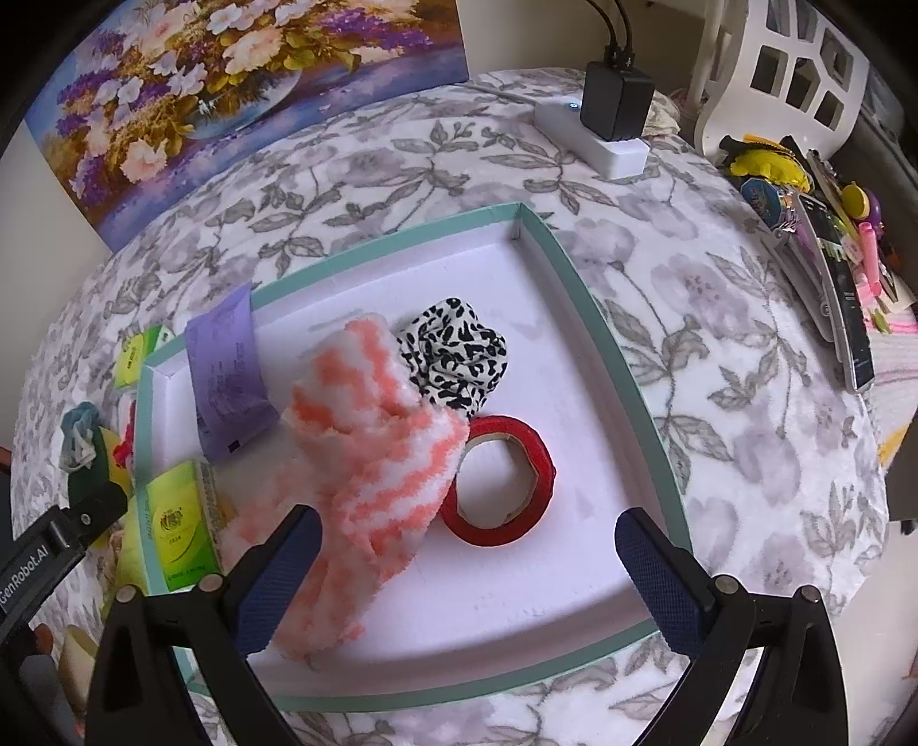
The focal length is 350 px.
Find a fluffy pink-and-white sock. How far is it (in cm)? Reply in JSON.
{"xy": [373, 470], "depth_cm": 10.5}
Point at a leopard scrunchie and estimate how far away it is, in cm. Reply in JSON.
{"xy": [459, 356], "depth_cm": 15.6}
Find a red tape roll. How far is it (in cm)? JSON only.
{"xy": [505, 482], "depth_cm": 16.4}
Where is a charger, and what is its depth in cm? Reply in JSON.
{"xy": [607, 120], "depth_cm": 19.1}
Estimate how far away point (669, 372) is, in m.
0.176
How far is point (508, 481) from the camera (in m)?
0.164
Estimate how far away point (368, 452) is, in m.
0.106
